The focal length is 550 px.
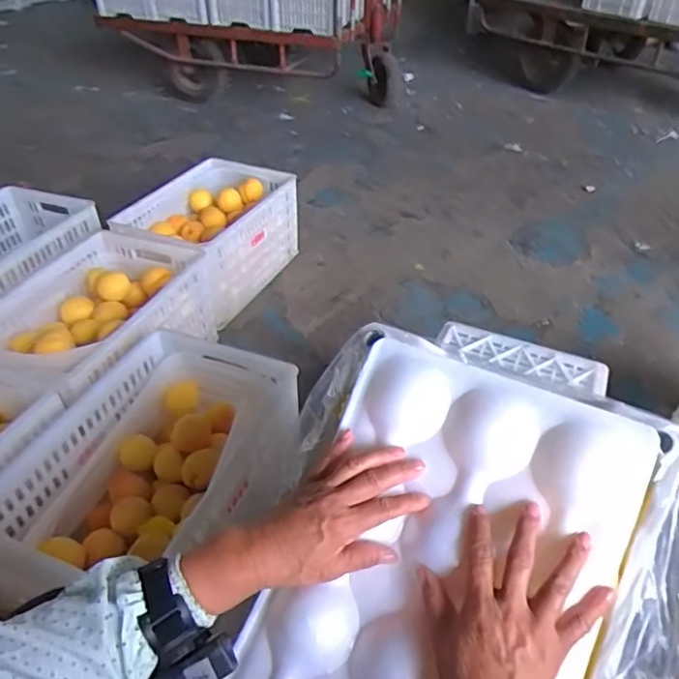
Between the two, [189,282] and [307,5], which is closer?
[189,282]

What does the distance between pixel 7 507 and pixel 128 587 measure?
20.22 inches

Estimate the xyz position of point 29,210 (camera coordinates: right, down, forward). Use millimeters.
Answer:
(-858, -357, 1529)

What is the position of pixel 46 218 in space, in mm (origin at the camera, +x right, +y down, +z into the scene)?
(-806, -334, 1521)

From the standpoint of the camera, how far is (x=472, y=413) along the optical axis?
0.503 meters

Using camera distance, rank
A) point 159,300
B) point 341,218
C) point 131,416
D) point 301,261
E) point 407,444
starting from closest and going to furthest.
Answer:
point 407,444 → point 131,416 → point 159,300 → point 301,261 → point 341,218

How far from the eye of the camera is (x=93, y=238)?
1.360 metres

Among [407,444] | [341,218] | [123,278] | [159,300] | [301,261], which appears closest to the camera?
[407,444]

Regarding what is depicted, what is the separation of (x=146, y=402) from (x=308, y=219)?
3.096ft

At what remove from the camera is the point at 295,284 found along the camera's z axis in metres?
1.614

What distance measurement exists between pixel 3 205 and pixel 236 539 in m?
1.441

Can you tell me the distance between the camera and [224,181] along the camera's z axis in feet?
5.487

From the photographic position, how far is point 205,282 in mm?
1308

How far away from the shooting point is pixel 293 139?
2424mm

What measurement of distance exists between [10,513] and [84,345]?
0.328 m

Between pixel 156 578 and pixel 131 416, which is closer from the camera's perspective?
pixel 156 578

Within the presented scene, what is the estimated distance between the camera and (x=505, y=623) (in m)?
0.404

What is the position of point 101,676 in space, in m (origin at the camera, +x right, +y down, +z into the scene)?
(-0.170, 0.240, 0.394)

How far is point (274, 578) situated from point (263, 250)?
120.4cm

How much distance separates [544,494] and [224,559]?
0.269 meters

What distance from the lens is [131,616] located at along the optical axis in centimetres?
40.7

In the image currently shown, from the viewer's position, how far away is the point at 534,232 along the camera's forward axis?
6.208 feet

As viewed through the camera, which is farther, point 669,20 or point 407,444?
point 669,20
